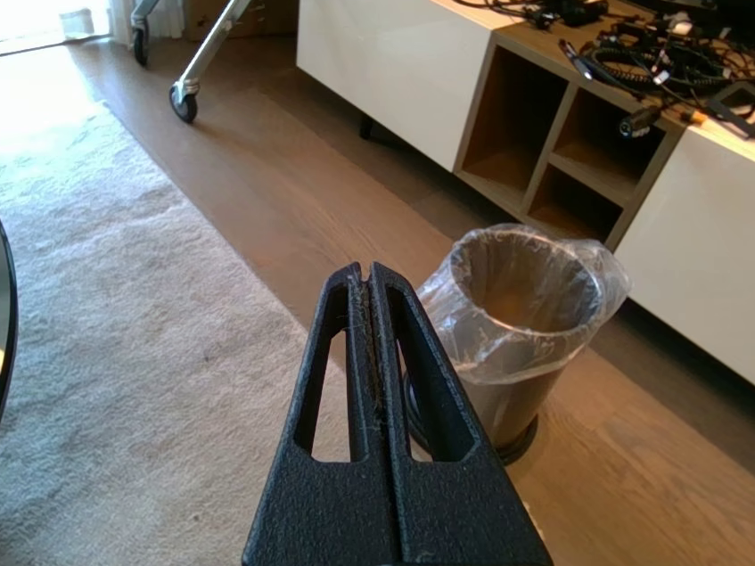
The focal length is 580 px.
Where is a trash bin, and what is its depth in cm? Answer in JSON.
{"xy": [522, 293], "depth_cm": 84.5}
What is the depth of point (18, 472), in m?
0.85
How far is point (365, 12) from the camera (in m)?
1.32
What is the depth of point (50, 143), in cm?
145.0
